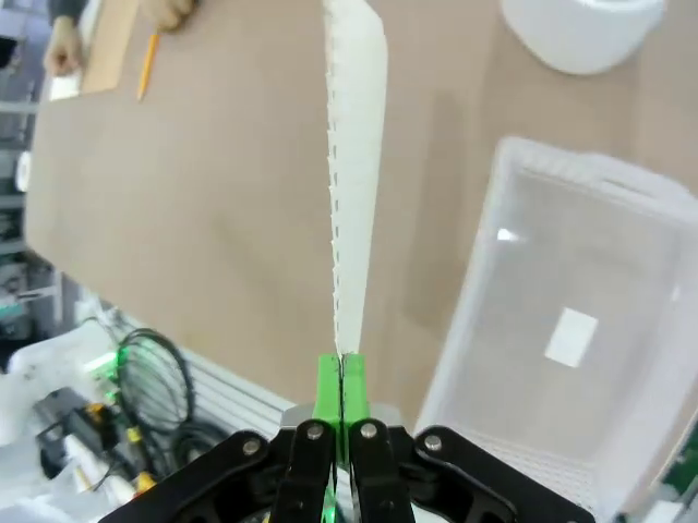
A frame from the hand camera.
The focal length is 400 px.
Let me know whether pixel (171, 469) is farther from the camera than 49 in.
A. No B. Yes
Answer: A
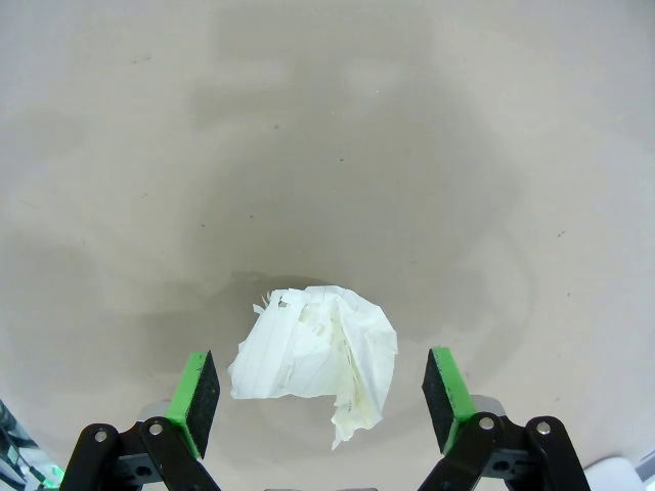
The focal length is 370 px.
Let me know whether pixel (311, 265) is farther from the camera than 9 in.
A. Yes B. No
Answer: B
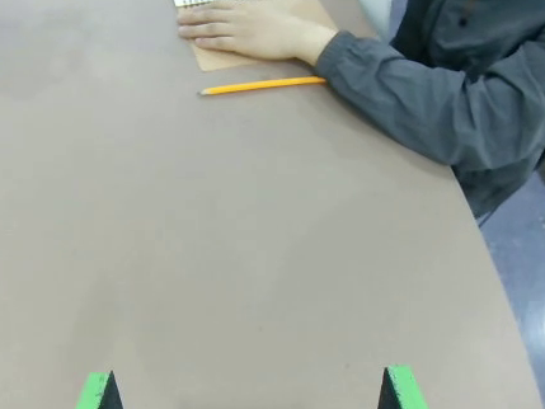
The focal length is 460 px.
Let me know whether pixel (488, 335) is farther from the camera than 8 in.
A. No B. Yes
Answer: B
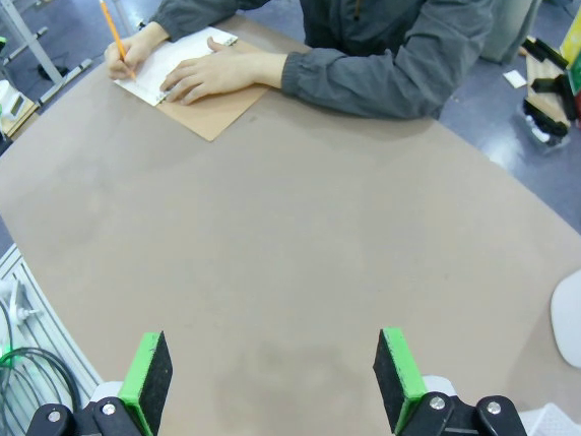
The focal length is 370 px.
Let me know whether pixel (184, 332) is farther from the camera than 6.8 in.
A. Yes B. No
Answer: A
